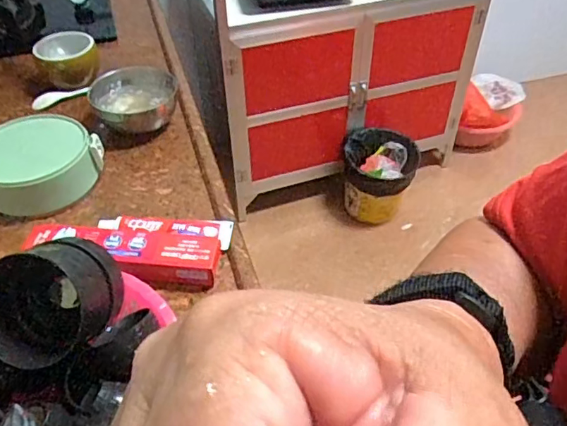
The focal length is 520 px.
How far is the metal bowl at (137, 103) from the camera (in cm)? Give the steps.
Edges: (88, 99), (176, 99)
True span ≈ 13.2 cm
Span in pixels = 176 - 88 = 88 px
Depth = focal length × true span / span in pixels = 520 × 13.2 / 88 = 78.0 cm
